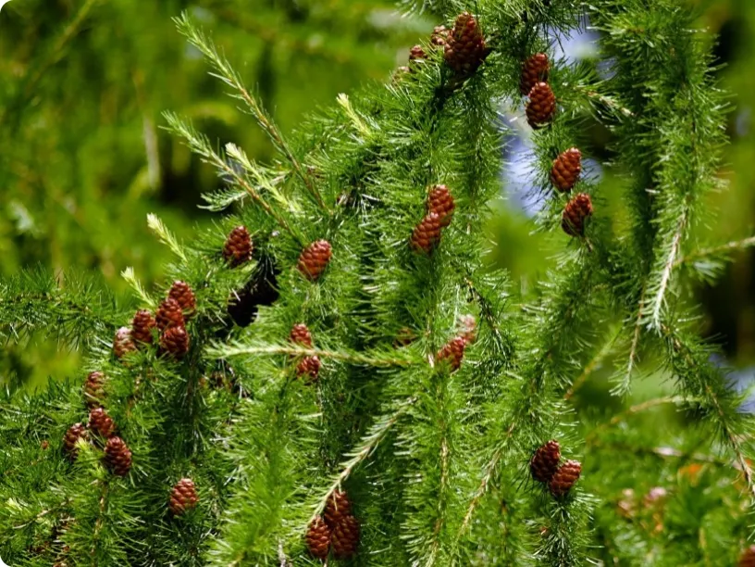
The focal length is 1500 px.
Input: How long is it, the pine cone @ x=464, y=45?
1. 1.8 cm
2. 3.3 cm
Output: 2.
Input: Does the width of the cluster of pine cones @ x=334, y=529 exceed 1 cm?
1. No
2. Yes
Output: 2.
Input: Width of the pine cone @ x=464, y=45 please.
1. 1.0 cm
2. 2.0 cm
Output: 2.
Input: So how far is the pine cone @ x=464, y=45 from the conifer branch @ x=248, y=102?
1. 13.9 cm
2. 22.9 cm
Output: 1.
